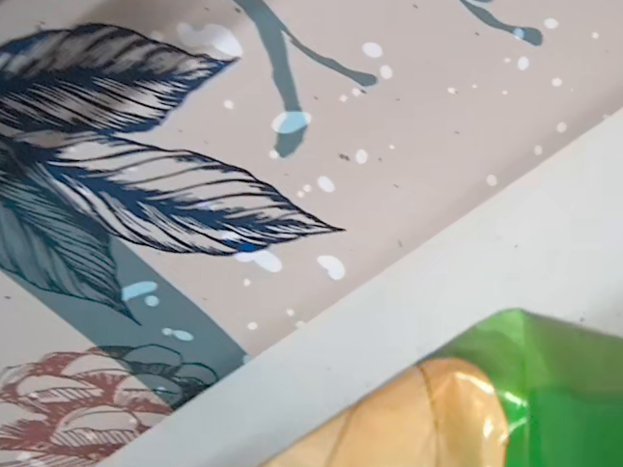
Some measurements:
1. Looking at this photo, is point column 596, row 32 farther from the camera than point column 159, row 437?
no
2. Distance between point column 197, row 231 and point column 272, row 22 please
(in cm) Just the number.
18.3
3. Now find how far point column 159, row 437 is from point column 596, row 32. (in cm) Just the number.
51.5
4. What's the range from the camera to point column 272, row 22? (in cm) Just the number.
52.5
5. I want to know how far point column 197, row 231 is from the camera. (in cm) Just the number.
61.6
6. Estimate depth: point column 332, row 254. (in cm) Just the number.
62.3
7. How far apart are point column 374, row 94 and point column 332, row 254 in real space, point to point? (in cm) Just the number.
14.8
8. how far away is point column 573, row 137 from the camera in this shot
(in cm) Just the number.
55.9
